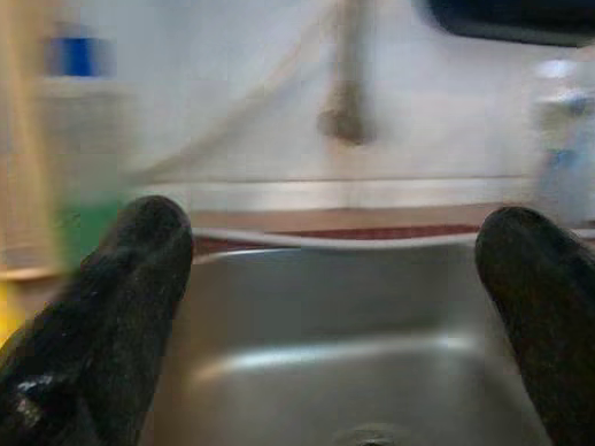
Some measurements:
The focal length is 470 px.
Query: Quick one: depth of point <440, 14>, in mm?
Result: 493 mm
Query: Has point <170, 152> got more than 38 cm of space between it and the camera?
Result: yep
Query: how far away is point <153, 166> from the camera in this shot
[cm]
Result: 51.9 cm
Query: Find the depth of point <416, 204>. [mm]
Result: 596 mm
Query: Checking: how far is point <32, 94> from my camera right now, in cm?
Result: 31.8 cm
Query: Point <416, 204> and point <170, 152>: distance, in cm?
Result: 31.0 cm
